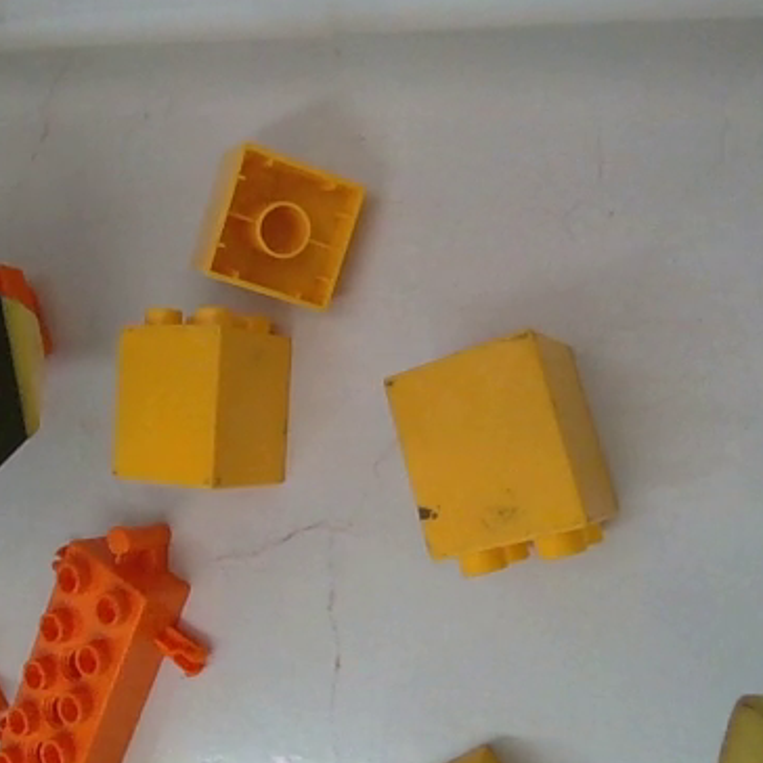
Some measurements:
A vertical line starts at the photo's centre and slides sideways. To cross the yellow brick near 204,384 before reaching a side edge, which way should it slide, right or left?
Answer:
Left.
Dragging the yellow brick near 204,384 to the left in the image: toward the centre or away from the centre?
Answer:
Away from the centre.
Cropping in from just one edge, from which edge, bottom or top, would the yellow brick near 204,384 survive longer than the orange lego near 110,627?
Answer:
Bottom.
